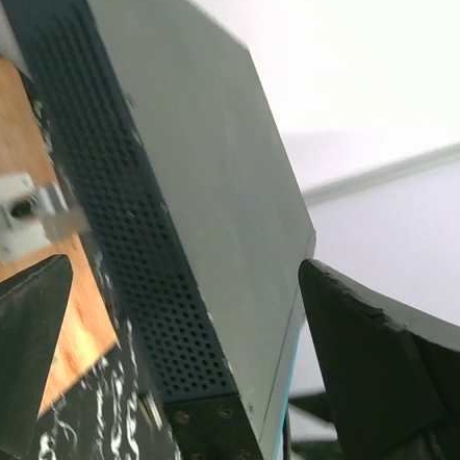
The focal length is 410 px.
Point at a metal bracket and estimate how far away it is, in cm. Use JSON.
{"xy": [27, 215], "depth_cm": 46.6}
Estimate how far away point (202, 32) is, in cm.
34.2
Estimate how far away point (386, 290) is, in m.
0.956
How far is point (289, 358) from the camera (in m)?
0.279
